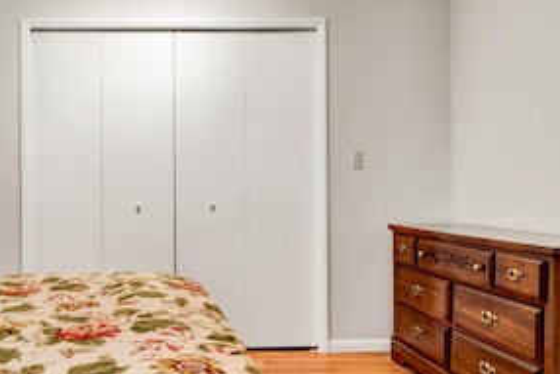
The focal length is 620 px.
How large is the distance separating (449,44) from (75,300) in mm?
3145

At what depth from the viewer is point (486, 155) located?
3.81 meters

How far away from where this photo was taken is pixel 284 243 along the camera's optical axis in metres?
4.01

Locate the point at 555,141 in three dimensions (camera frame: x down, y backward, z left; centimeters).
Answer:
(-21, -317, -124)

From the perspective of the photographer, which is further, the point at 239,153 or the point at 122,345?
the point at 239,153

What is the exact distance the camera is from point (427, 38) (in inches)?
164

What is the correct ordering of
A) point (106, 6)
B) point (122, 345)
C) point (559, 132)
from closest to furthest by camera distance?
point (122, 345) < point (559, 132) < point (106, 6)

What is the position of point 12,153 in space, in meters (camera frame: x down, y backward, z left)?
(-0.20, -3.58, 1.63)

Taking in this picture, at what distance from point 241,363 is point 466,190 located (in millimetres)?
3013

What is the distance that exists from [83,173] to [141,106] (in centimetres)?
55

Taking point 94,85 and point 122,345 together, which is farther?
point 94,85

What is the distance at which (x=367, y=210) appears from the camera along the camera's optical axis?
406 centimetres

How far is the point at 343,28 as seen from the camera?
4.04 meters

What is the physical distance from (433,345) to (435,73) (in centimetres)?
174

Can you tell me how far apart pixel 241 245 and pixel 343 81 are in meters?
1.21

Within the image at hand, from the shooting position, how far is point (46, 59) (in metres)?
3.67

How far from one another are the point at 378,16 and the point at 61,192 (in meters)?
2.27

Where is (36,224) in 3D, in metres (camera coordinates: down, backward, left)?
(0.23, -3.64, 1.50)

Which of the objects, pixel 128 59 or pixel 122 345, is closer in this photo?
pixel 122 345

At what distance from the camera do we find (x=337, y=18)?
159 inches

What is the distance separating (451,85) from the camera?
13.7 feet

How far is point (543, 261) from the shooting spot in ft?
8.27

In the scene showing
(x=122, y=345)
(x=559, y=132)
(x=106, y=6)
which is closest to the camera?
(x=122, y=345)
